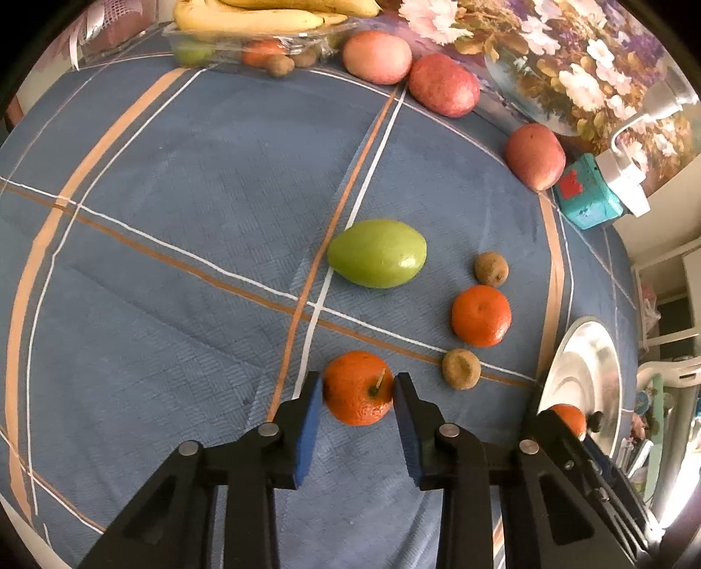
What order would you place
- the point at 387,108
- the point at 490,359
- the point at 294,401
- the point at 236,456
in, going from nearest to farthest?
the point at 236,456 < the point at 294,401 < the point at 490,359 < the point at 387,108

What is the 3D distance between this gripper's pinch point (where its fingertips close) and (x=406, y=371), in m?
0.037

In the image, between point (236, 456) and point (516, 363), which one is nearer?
point (236, 456)

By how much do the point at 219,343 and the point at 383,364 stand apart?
83 mm

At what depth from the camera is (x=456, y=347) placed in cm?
16.4

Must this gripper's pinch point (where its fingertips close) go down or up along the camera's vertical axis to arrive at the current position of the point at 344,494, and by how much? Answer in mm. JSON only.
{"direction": "down", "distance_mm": 71}

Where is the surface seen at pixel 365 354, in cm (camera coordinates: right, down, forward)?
(0.5, 2.3, 12.8)

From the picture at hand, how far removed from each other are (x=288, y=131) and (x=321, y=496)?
0.776 feet

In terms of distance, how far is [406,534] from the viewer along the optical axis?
0.128m

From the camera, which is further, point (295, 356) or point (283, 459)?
point (295, 356)

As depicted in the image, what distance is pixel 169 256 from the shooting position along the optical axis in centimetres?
12.3

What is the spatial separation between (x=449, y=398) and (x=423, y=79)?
0.921 ft

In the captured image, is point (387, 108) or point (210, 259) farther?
point (387, 108)

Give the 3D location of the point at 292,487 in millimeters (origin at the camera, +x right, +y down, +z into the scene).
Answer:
(-18, 52, 63)

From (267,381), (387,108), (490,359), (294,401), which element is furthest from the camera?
(387,108)

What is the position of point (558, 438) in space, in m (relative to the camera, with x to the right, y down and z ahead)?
(0.101, 0.065, 0.093)

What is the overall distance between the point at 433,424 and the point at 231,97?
25.6 cm

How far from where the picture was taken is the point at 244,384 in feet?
0.408

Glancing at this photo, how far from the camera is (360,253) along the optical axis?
129mm

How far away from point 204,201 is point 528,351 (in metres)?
0.256

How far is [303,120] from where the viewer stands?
0.165 meters

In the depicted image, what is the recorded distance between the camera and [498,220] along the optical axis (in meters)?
0.199

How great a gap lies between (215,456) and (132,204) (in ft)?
0.520

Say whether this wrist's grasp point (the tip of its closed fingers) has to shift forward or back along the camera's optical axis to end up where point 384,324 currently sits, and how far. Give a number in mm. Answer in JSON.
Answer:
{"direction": "forward", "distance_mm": 22}

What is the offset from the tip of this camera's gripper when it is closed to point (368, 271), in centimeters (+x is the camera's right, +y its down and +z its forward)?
(0.7, -5.2, 0.1)

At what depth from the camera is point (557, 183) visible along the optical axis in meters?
0.264

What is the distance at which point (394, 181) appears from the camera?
17.5 centimetres
